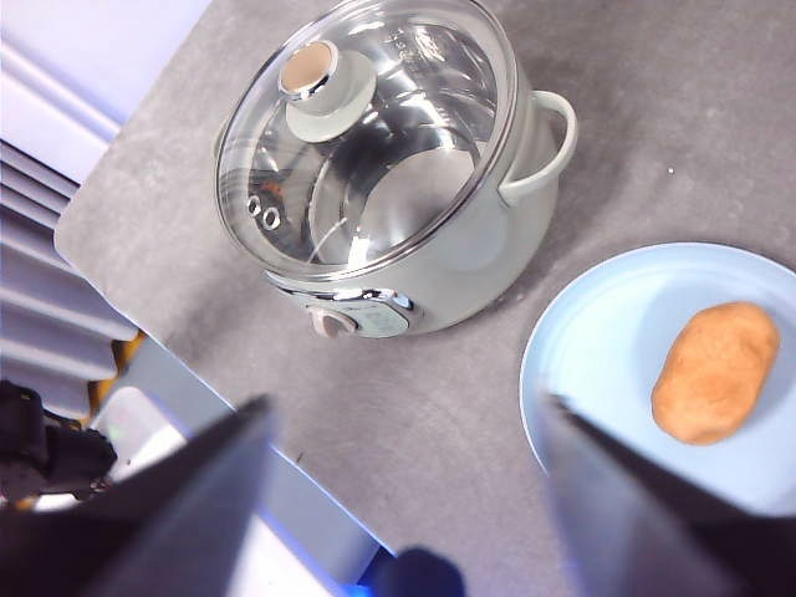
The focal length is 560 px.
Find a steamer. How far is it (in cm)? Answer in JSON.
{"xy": [411, 238], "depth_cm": 34.4}
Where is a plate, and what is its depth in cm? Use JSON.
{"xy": [597, 361], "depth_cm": 39.9}
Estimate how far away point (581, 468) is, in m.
0.105
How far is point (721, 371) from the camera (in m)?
0.316
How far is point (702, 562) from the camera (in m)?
0.073
